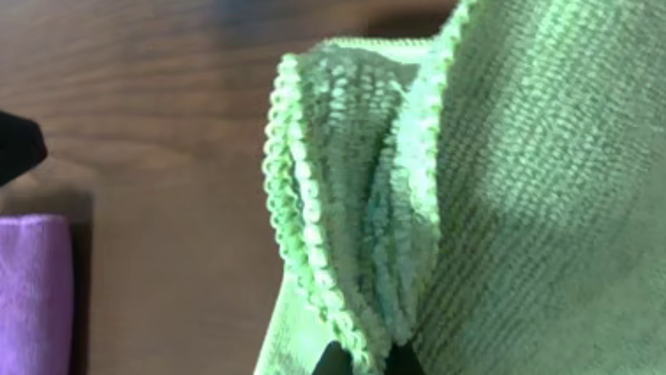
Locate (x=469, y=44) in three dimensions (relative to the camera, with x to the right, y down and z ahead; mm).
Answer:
(26, -27, 108)

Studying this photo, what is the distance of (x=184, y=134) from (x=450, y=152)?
0.21 m

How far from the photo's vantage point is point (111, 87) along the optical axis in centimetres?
34.5

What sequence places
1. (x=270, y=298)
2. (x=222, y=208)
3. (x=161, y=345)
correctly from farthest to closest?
(x=161, y=345) > (x=222, y=208) > (x=270, y=298)

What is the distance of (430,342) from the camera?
115 mm

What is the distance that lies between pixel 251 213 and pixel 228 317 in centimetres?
5.0

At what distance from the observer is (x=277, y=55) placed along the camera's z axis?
263 mm

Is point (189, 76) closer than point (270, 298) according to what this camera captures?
No

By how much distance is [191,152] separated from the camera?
0.969 ft

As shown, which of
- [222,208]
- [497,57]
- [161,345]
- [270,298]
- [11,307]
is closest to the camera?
[497,57]

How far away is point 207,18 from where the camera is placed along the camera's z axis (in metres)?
0.30

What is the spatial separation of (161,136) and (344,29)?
0.13 meters

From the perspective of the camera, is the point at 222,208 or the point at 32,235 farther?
the point at 32,235

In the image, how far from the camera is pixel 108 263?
1.083 feet

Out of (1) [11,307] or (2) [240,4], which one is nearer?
(2) [240,4]

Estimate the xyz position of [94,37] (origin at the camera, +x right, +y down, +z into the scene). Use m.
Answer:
(-0.149, -0.094, 0.362)

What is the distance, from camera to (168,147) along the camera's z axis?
307 millimetres

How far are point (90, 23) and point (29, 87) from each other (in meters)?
0.08

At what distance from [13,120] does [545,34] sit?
0.572 feet

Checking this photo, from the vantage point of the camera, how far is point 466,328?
0.375 ft

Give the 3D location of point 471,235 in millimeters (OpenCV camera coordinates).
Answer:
(28, 9, 113)

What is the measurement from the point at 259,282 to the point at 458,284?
158 millimetres

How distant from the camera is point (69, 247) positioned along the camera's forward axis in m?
0.34
